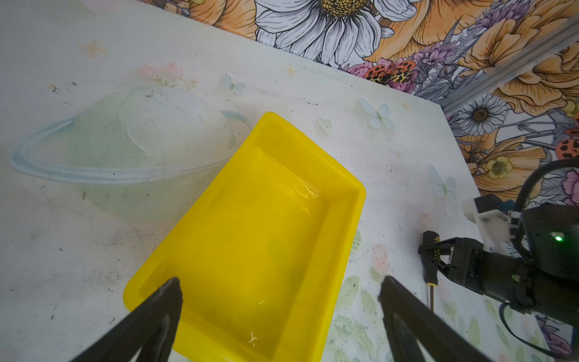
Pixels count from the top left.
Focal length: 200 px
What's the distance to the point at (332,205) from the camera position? Around 32.5cm.
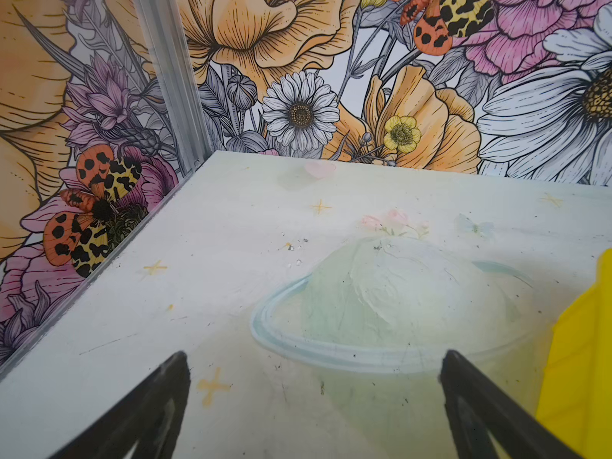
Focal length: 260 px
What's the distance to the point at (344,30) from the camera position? Around 33.0cm.
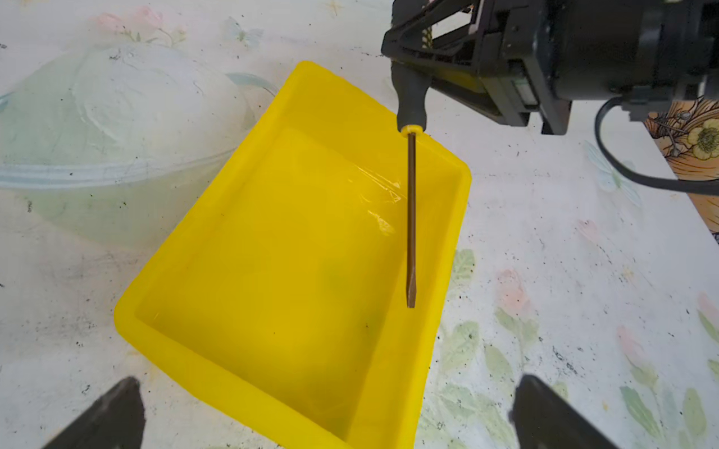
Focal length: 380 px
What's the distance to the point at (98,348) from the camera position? Around 23.7cm.
